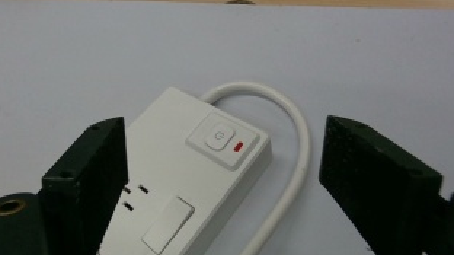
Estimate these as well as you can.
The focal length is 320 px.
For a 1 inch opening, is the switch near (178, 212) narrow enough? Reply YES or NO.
YES
